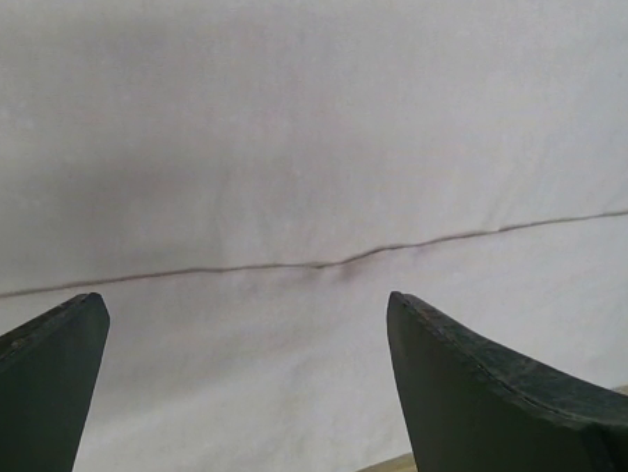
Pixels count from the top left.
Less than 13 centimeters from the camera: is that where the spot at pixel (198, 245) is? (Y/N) N
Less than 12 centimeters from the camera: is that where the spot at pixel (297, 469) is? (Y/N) N
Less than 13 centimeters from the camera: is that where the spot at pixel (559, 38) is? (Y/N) N
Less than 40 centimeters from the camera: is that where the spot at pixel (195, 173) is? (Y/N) Y
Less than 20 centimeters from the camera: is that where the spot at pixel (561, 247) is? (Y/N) N
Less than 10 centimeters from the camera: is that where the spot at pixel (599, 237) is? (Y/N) N
